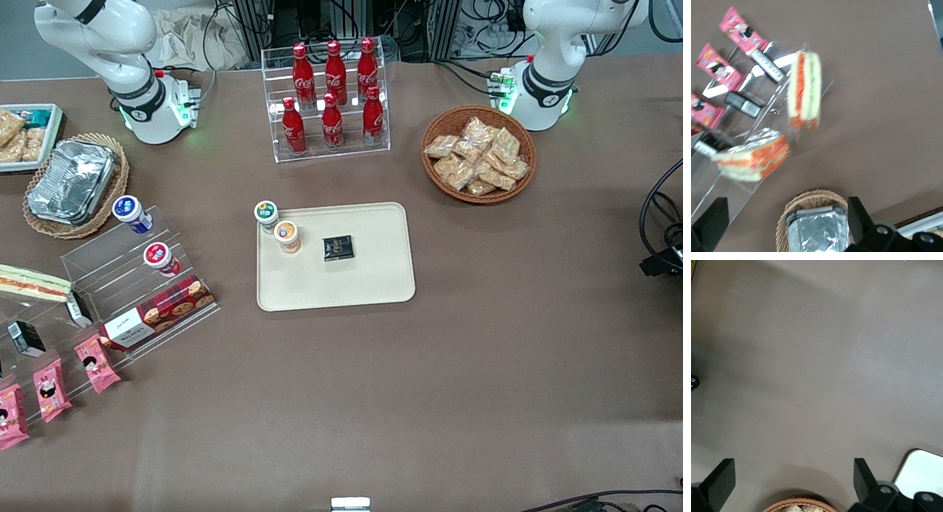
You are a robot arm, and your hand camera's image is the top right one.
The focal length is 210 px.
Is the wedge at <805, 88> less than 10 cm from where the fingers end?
no

